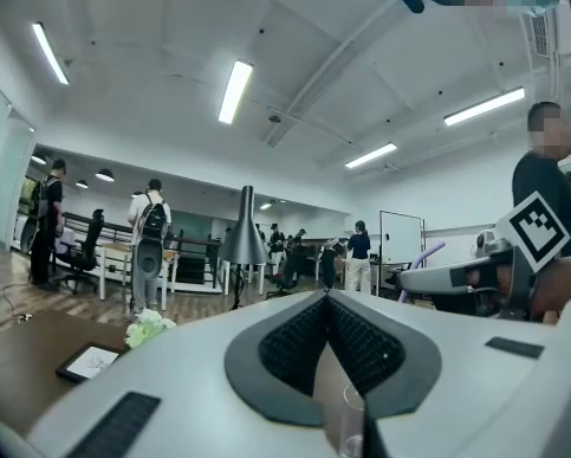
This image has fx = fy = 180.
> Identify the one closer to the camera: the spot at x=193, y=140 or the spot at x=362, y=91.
the spot at x=362, y=91
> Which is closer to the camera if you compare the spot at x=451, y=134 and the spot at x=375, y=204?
the spot at x=451, y=134
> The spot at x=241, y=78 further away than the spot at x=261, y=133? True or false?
false
